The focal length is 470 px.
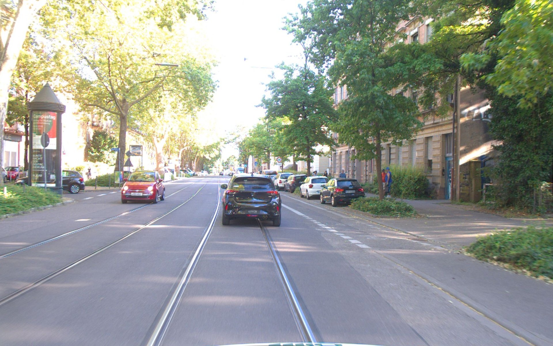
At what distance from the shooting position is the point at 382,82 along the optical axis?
755 inches

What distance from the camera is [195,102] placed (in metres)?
43.2

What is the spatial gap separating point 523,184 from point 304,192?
1560 cm

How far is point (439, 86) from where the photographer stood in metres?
21.8

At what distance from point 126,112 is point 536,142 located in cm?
3505

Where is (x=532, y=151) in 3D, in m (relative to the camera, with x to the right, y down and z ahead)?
(9.84, -0.71, 18.20)

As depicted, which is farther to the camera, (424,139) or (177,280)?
(424,139)

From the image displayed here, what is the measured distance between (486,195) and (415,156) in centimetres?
855

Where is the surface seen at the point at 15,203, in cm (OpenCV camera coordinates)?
(-932, 111, 1632)

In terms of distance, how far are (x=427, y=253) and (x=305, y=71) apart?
90.6 ft

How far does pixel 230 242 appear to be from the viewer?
10.0m

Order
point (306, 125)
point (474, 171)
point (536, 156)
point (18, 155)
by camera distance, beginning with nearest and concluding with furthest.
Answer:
point (536, 156), point (474, 171), point (306, 125), point (18, 155)

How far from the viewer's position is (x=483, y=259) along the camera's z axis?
8903mm

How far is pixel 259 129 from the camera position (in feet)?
261

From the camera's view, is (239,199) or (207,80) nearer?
(239,199)

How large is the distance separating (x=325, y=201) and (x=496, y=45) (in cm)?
1835

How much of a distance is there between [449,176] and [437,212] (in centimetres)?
808

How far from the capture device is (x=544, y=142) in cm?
1758

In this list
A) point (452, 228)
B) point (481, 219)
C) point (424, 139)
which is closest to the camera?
point (452, 228)

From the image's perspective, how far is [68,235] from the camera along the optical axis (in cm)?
1104

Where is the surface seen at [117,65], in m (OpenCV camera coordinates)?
(-12.10, -7.39, 34.49)

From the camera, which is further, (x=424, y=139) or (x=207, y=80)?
(x=207, y=80)

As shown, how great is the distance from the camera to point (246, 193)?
12.5 m
